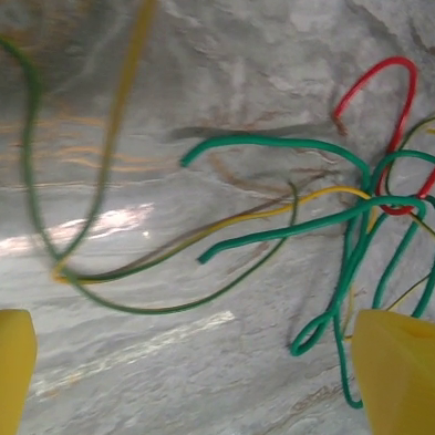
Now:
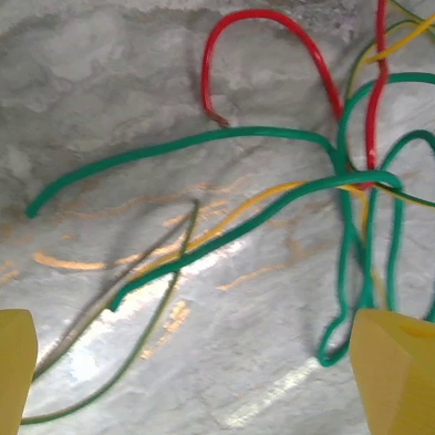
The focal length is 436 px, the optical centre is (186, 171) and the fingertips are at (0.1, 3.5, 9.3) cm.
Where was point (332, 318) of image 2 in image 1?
[316, 314]
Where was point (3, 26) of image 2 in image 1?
out of view
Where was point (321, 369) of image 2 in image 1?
[288, 356]
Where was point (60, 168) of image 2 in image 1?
[258, 93]
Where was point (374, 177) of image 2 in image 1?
[414, 203]
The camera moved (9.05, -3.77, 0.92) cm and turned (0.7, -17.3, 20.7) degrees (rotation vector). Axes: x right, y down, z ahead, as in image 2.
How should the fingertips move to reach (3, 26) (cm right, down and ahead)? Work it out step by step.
Match in image 1: out of view, so can't triangulate
Depth ≈ 11.3 cm
Right of the camera = (x − centre x) × depth ÷ focal length = (3 − 186) × 11.3 ÷ 436 = -4.7 cm
Down from the camera = (y − centre y) × depth ÷ focal length = (26 − 171) × 11.3 ÷ 436 = -3.8 cm
Offset = (right, down, depth) − fingertips = (-4.7, -3.8, 11.3) − (0.1, 3.5, 9.3) = (-4.8, -7.3, 2.0) cm
Would closing now pinch that exact spot? no
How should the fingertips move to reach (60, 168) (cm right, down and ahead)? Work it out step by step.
Match in image 1: (258, 93)
Lens distortion: small
Without the rotation = (258, 93) rotated by (-0.7, 17.3, -20.7) degrees = (365, 44)
Parallax in x = 365 − 60 = 305 px
Pixels from centre = 365 − 186 = 179 px
Depth = (focal length × move right − pixels from centre × move ahead) ÷ parallax = (436 × 9.05 − 179 × 0.92) ÷ 305 = (3945.8 − 164.68) ÷ 305 = 3781.12 ÷ 305 = 12.4 cm
Right of the camera = (x − centre x) × depth ÷ focal length = (60 − 186) × 12.4 ÷ 436 = -3.6 cm
Down from the camera = (y − centre y) × depth ÷ focal length = (168 − 171) × 12.4 ÷ 436 = -0.1 cm
Offset = (right, down, depth) − fingertips = (-3.6, -0.1, 12.4) − (0.1, 3.5, 9.3) = (-3.7, -3.6, 3.1) cm
Would closing now pinch that exact spot? no
